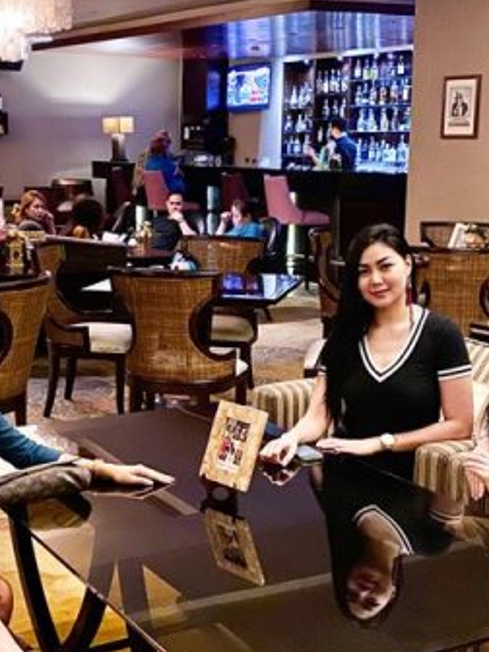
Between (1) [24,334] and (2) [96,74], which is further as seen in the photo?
(2) [96,74]

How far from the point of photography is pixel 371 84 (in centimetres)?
1254

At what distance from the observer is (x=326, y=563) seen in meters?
2.13

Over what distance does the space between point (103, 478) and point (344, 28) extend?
30.4 ft

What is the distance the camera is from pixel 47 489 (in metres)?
2.47

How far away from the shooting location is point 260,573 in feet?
6.77

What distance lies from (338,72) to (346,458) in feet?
35.1

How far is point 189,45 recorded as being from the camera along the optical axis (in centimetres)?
1341

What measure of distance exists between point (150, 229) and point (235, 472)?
203 inches

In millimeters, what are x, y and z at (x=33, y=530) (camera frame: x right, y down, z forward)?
(-483, 470, 2340)

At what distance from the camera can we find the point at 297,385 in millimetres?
3603

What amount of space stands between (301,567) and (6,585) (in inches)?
31.6

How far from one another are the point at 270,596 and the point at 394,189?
28.1 ft

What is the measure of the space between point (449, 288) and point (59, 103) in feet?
33.7

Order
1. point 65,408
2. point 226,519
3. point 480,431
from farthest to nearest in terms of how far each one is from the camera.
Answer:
point 65,408 > point 480,431 > point 226,519

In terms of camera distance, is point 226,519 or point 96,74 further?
point 96,74

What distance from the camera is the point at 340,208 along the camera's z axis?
1034 centimetres

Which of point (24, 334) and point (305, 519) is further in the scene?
point (24, 334)

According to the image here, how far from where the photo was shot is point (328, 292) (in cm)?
695

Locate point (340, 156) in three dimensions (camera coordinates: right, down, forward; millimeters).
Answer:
(1036, -1845, 11530)

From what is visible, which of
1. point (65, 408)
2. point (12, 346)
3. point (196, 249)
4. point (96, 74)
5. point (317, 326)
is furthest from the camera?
point (96, 74)

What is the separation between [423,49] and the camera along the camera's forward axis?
8.34 meters

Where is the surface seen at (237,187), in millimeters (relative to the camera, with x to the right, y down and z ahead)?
(-87, -1590, 12058)
